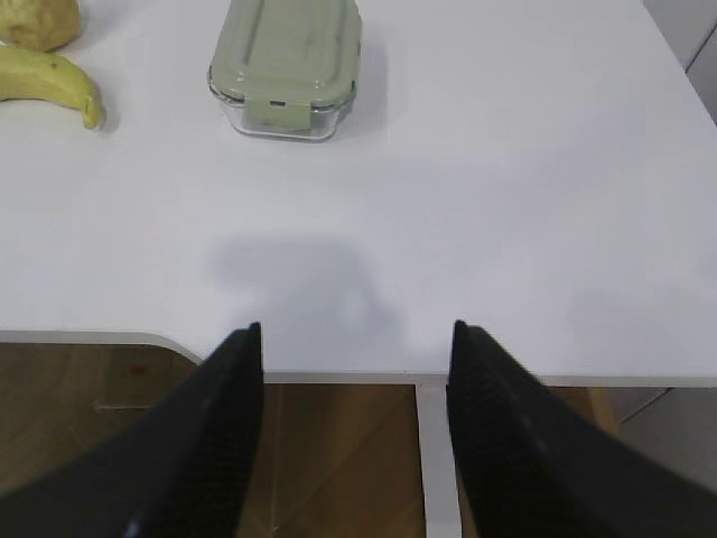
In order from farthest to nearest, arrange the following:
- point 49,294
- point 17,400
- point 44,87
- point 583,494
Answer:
point 17,400, point 44,87, point 49,294, point 583,494

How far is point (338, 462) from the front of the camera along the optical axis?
117.7cm

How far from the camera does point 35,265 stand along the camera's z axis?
0.35 meters

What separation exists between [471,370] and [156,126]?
38.7cm

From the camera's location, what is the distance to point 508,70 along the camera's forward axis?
504 millimetres

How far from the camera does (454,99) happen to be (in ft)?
1.56

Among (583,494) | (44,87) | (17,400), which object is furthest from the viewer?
(17,400)

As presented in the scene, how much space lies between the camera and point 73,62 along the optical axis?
459 millimetres

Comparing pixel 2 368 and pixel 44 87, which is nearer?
pixel 44 87

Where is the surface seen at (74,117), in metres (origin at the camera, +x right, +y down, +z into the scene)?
(-0.218, -0.100, 0.422)

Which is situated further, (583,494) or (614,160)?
(614,160)

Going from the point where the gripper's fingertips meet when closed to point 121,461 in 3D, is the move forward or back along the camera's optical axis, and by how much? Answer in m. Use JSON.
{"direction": "back", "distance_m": 0.050}

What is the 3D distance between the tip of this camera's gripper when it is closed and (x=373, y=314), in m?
0.23

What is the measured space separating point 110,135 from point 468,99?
29.1 cm

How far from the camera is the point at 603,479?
67 millimetres

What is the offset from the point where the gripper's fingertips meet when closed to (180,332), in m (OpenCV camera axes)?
(-0.106, 0.025, 0.209)

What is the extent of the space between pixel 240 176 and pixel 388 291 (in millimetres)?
142

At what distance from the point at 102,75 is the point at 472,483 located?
1.503 ft

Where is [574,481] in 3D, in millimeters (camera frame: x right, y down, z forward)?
(25, 28, 66)

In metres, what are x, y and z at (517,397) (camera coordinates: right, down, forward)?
(0.025, 0.024, 0.088)

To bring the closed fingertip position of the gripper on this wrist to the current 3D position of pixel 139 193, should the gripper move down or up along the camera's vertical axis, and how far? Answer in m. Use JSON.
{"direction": "up", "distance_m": 0.064}

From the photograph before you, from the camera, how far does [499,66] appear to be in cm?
50.6

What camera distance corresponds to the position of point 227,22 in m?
0.41

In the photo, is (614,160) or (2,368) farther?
(2,368)

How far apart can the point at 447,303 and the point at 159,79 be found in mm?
300

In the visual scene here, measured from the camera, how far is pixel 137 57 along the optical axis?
1.543 feet

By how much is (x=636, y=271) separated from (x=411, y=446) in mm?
926
